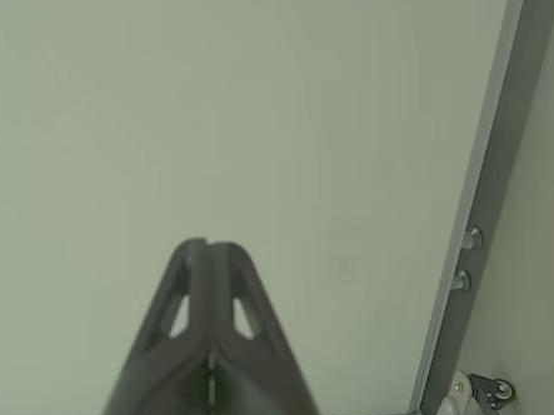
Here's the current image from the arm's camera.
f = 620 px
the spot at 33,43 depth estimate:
69.4 cm
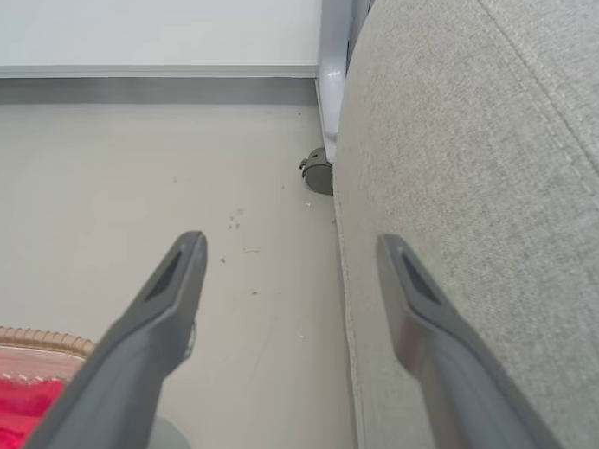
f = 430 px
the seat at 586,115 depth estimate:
14.1 cm
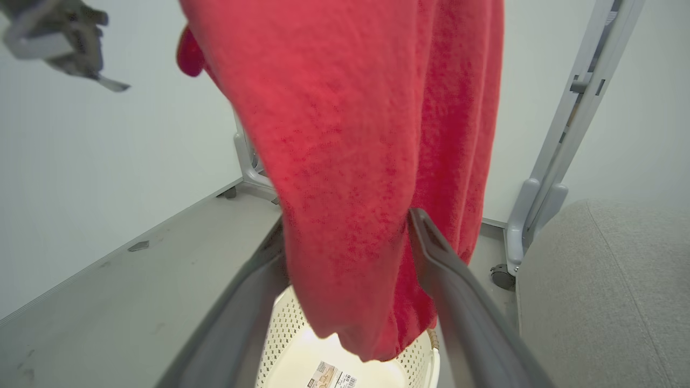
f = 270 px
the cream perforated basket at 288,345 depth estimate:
53.9 cm
